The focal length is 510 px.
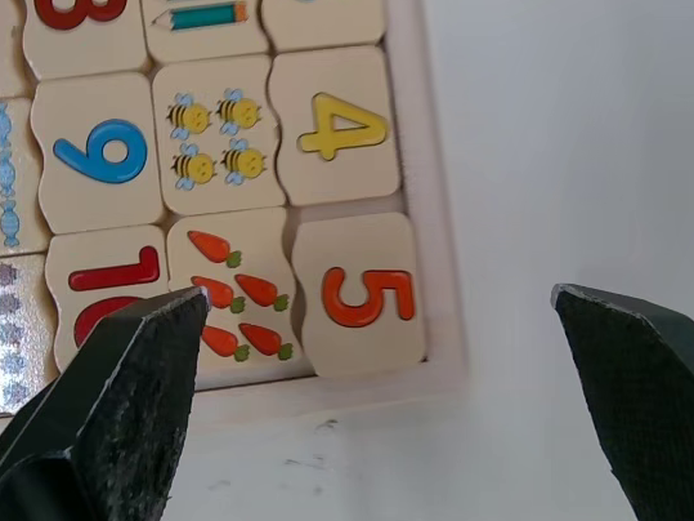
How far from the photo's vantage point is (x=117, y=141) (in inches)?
4.56

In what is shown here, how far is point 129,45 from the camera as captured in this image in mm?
117

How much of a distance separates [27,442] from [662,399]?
8.1 centimetres

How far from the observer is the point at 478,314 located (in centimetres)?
12.3

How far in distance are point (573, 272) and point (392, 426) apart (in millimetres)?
58

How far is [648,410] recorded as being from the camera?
7.3cm

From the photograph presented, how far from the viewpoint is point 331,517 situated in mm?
121

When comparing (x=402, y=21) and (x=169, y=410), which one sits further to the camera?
(x=402, y=21)

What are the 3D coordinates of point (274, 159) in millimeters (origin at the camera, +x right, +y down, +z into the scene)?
(-17, -24, 118)

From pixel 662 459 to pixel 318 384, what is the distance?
7.1 cm

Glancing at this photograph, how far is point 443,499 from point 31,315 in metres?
0.108

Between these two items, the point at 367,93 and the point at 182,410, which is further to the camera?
the point at 367,93

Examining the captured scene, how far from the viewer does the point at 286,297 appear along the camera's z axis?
11.8 centimetres

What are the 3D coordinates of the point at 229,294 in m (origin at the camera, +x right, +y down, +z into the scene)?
(-0.027, 0.008, 0.117)

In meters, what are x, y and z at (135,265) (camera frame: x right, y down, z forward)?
(-0.049, 0.001, 0.115)

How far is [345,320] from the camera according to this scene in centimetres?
11.9

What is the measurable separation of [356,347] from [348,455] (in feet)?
0.088

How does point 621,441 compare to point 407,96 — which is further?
point 407,96

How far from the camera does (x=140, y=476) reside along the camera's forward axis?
0.068 metres

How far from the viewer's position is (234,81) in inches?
4.64
